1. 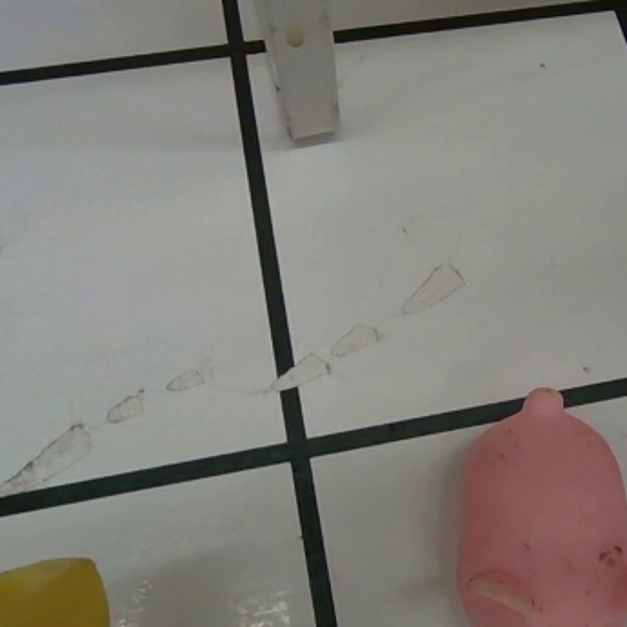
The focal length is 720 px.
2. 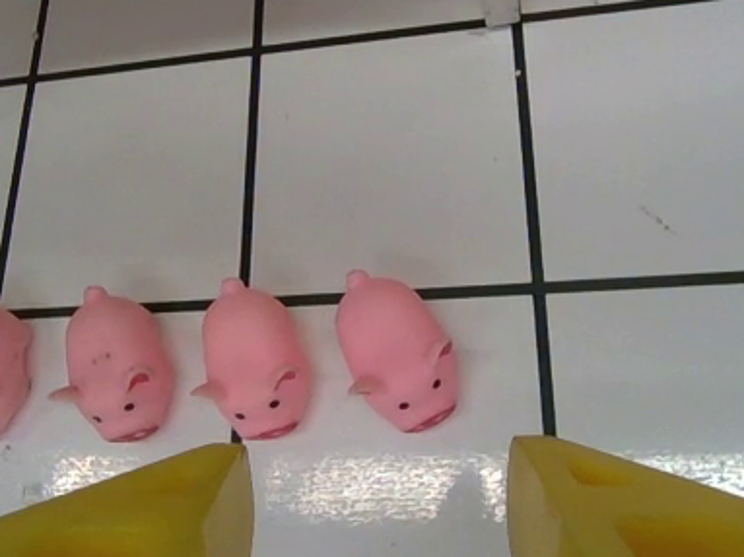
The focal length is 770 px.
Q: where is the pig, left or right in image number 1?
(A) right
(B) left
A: A
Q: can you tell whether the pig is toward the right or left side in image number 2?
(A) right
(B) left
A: B
